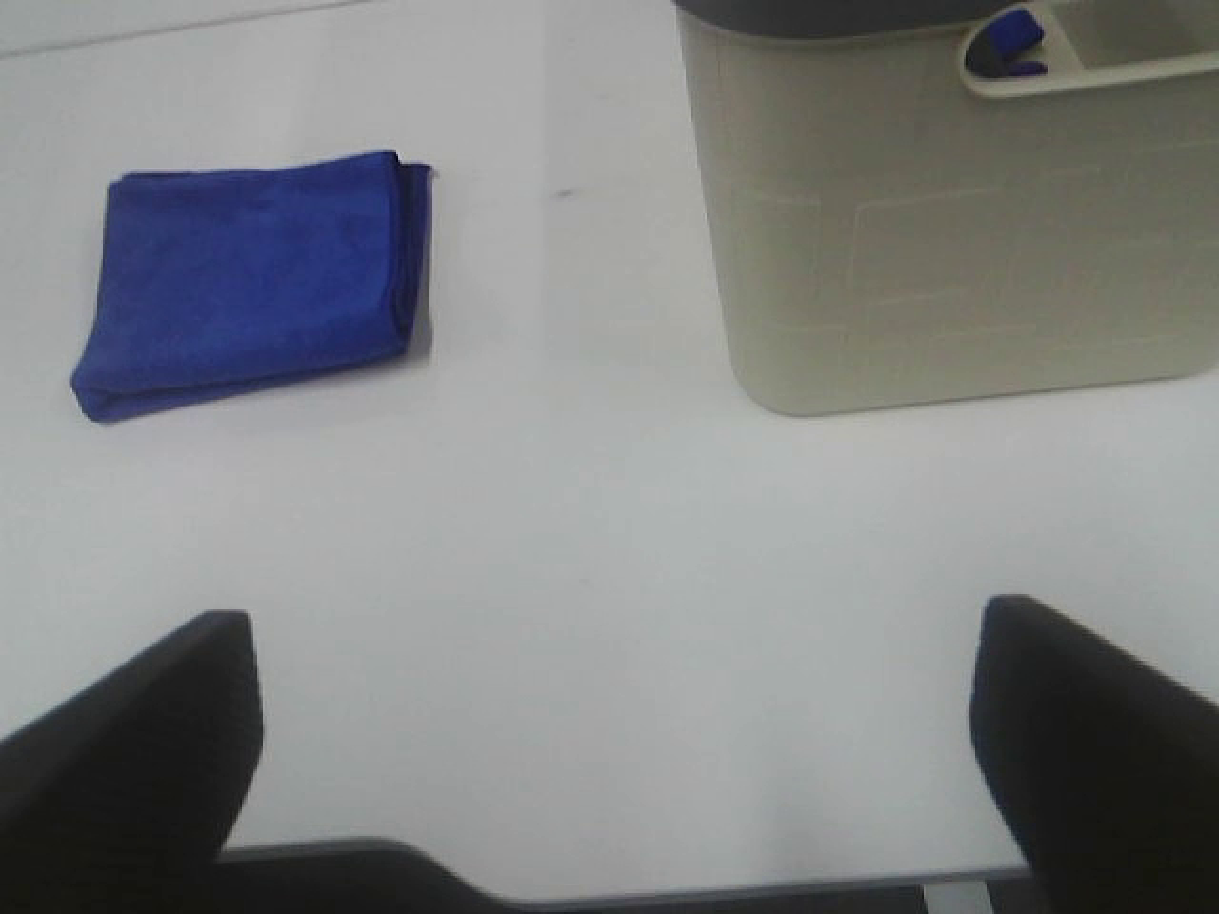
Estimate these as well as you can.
How wide does the blue towel located at 248,280 measure? A rough figure will do. about 17 centimeters
The blue towel located at 248,280 — depth? A rough figure will do. about 48 centimeters
